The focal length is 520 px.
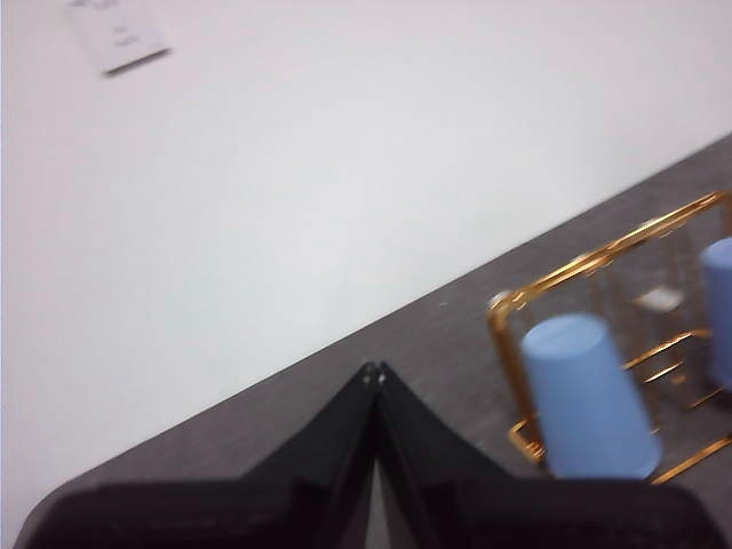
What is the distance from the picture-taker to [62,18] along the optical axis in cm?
61.1

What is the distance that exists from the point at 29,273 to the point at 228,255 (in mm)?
242

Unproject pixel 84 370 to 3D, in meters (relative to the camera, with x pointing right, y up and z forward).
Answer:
(-0.390, -0.127, 0.701)

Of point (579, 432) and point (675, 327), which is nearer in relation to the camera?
point (579, 432)

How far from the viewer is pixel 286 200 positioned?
735mm

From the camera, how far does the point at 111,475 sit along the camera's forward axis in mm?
704

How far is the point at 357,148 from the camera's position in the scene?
2.458ft

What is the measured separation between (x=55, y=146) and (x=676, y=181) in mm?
910

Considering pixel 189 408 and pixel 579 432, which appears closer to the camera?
pixel 579 432

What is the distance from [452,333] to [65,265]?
510mm

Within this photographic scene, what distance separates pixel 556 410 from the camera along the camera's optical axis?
0.370 meters

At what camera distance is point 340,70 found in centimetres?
71.7

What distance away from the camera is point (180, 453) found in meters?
0.689

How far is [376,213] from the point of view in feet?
2.562

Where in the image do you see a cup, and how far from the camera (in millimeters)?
(587, 394), 355 millimeters

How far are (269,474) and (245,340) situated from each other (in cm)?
70.7

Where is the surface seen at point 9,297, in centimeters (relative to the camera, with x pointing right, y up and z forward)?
(-45.9, -2.9, 65.6)

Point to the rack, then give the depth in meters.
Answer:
[572, 271], 0.402 meters

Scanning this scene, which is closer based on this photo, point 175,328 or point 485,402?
point 485,402
